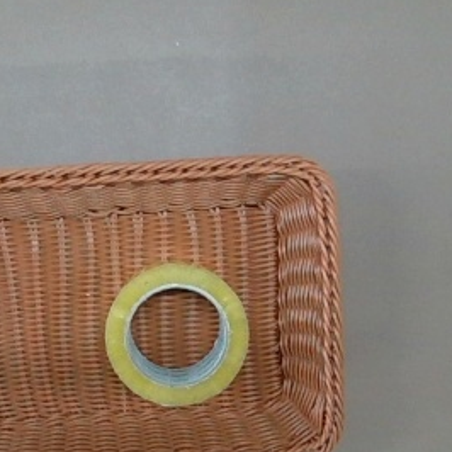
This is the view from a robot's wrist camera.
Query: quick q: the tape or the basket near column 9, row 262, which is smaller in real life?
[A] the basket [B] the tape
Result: B
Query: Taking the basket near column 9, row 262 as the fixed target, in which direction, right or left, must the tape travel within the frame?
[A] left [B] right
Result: A
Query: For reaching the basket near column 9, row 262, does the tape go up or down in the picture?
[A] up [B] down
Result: A
